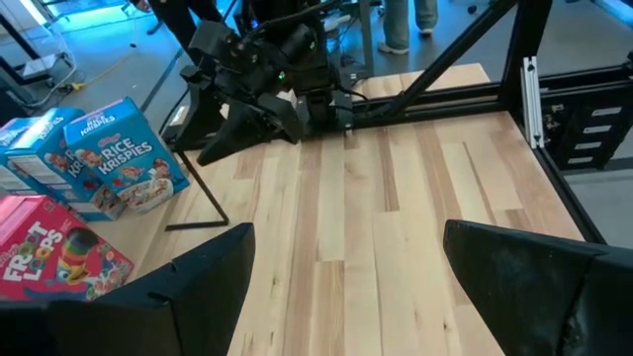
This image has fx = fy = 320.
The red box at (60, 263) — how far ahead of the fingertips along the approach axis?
Around 134 mm
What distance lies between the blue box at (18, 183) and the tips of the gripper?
Around 411 mm
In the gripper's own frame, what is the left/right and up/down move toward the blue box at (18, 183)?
338 mm to the left; 65 mm down
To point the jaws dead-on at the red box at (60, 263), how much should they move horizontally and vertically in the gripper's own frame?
232 mm to the left; 104 mm down
